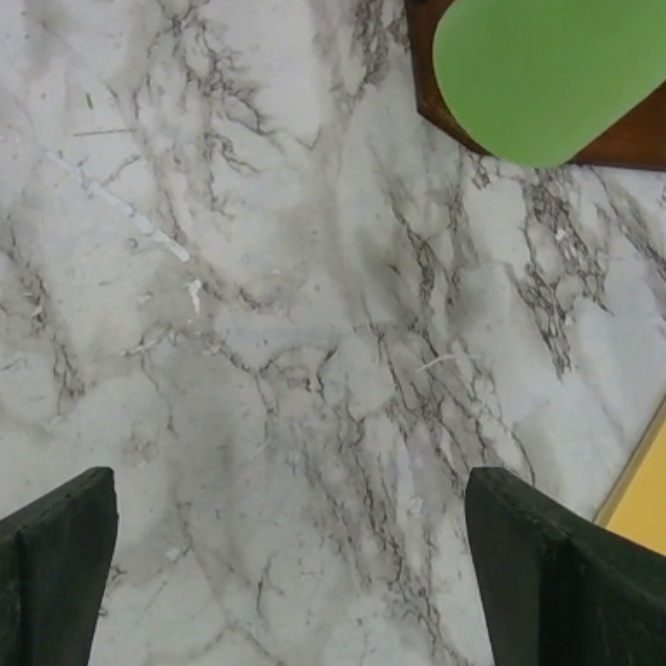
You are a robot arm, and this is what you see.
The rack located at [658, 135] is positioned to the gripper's right.
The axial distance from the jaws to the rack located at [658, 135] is 31.7 cm.
